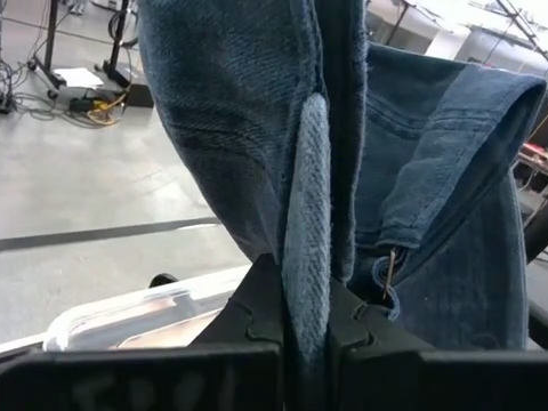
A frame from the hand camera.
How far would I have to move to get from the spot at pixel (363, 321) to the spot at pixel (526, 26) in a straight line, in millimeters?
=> ~4595 mm
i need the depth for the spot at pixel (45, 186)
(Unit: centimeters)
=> ~180.4 cm
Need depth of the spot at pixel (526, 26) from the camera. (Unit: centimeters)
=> ~360.8 cm
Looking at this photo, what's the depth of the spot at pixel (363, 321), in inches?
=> ~2.7 in
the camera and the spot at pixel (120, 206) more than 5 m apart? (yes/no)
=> No
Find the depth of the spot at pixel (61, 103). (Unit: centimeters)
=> ~251.6 cm
